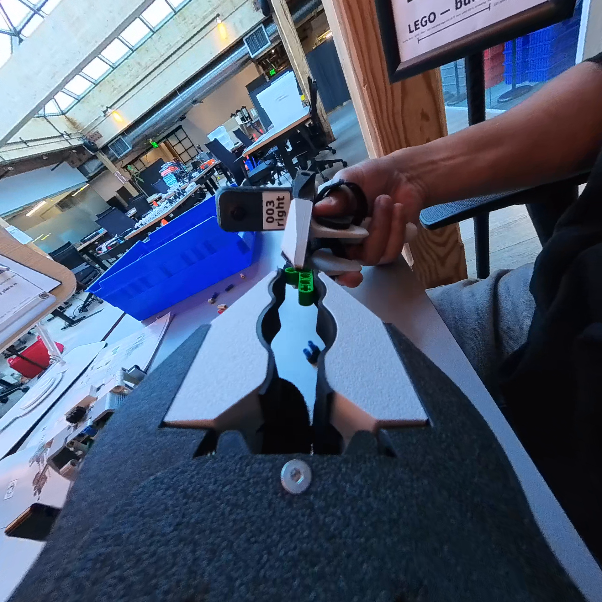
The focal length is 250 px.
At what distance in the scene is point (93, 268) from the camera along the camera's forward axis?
14.041ft

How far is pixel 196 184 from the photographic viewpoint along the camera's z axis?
12.216ft

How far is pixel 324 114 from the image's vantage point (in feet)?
14.343

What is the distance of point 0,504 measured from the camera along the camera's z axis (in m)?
0.265

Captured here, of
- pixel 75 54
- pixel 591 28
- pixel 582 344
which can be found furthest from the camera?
pixel 75 54

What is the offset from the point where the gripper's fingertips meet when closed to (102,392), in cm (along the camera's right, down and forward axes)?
(-17.9, 9.7, 7.6)

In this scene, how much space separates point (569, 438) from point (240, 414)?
0.787ft

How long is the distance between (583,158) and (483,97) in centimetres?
28.3

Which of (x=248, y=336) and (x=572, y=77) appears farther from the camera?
(x=572, y=77)

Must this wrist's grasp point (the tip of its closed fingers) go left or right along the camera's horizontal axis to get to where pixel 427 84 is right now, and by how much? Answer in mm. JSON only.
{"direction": "right", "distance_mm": 293}

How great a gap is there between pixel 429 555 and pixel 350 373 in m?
0.041

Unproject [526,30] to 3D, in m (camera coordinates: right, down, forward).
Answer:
(0.294, -0.353, 0.330)

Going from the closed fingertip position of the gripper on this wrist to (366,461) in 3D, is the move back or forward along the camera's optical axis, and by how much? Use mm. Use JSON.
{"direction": "back", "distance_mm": 101}

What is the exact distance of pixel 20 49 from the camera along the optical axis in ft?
12.394

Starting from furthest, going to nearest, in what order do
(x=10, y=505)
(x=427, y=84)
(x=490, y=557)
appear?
(x=427, y=84) > (x=10, y=505) > (x=490, y=557)

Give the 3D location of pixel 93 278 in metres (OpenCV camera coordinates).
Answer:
(-3.550, -0.388, 4.316)

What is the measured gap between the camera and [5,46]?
4344 millimetres

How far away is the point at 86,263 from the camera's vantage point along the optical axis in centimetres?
418.5

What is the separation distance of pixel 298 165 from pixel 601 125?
368.1cm

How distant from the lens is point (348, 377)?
0.075m

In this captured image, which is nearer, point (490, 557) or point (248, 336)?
point (490, 557)

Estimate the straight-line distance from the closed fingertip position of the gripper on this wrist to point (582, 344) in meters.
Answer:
0.209

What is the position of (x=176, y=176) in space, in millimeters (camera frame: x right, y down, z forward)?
(-2241, -2258, 4564)

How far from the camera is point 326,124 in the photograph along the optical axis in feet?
14.548

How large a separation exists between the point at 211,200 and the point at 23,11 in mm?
7335

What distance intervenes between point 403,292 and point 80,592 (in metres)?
0.240

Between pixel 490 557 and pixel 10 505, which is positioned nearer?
pixel 490 557
